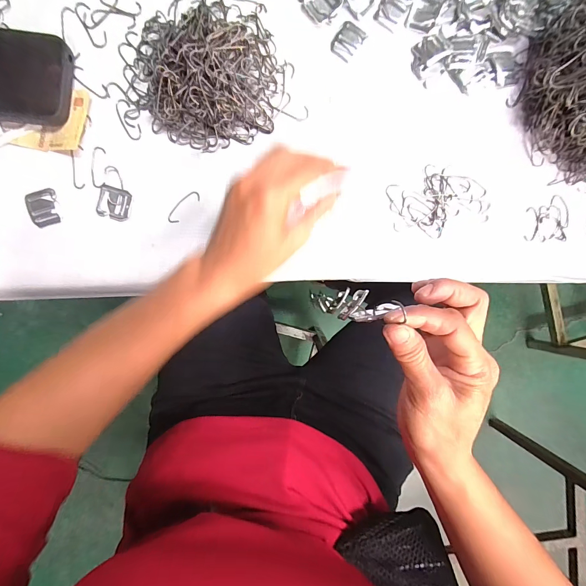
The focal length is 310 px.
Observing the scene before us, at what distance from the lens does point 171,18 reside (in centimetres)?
30.6

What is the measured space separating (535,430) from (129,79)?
1.659 m

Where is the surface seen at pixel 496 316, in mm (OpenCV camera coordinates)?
(762, 88, 1152)

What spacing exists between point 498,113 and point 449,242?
0.486ft

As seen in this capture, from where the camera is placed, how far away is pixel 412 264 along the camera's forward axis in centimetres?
33.6

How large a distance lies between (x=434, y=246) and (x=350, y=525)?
0.288m

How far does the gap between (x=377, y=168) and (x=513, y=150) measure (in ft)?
0.504

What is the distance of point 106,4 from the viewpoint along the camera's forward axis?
305mm

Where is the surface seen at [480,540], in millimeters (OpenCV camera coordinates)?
(128, 168, 209)

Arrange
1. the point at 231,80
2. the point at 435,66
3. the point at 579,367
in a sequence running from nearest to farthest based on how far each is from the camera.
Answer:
1. the point at 231,80
2. the point at 435,66
3. the point at 579,367

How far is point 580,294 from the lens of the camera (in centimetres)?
121.0

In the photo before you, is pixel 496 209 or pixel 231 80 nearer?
pixel 231 80

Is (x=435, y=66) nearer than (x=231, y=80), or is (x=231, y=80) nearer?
(x=231, y=80)

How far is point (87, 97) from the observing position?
0.998 ft

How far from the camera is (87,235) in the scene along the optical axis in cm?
30.8

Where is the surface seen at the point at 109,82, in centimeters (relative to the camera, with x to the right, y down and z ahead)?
(-18.4, -21.0, 30.7)

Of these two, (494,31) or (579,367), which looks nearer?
(494,31)

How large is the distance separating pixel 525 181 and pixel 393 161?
5.94 inches

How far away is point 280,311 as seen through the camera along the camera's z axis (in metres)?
1.091

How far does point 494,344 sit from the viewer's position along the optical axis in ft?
3.851

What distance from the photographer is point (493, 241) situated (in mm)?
338

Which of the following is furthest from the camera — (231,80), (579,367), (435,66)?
(579,367)

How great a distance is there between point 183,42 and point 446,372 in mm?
355
